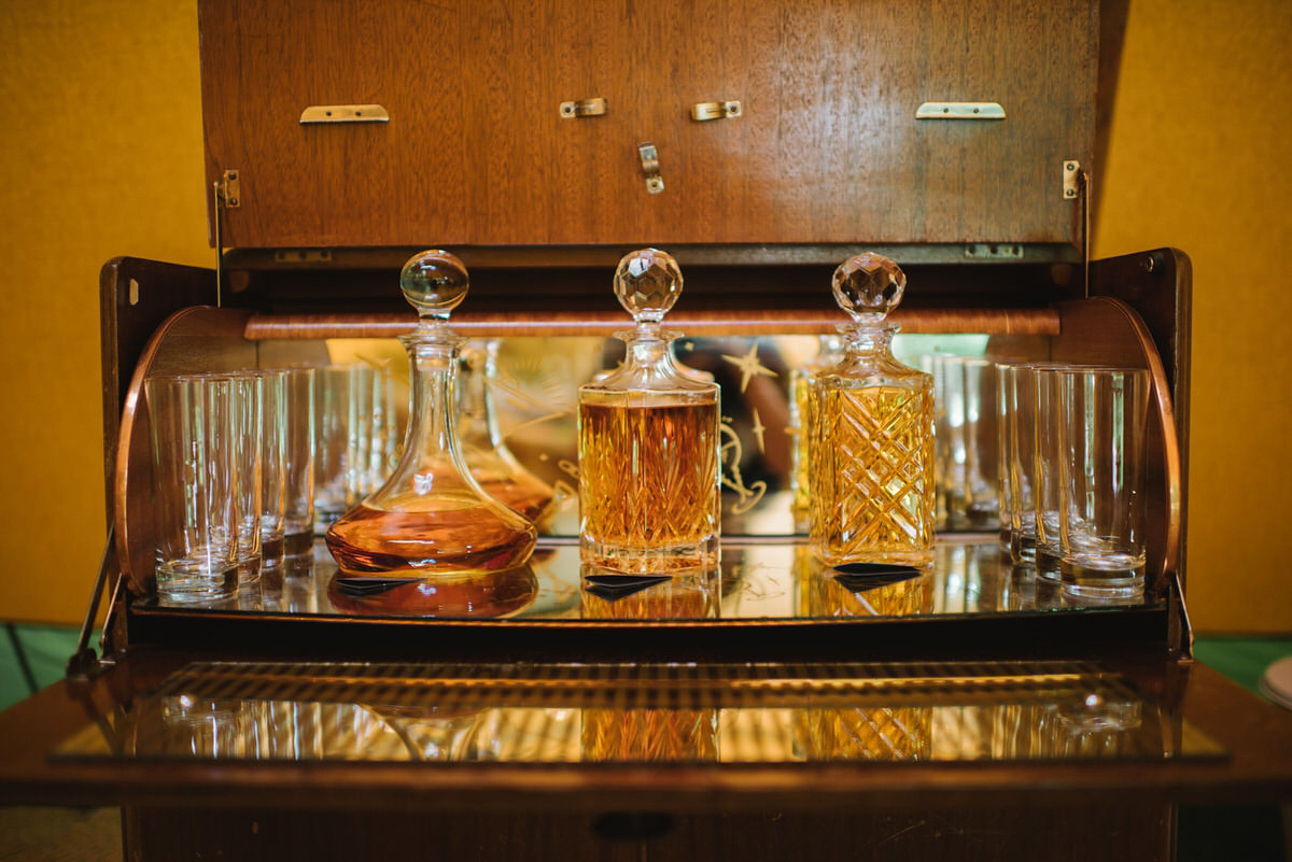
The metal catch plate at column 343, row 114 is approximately 1.4 cm in width.
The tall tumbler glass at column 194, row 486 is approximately 5.8 cm in width.
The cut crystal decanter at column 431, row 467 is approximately 14.9 cm in width.
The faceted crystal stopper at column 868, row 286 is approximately 5.3 cm in width.
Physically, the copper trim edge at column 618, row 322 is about 68.9 cm in length.
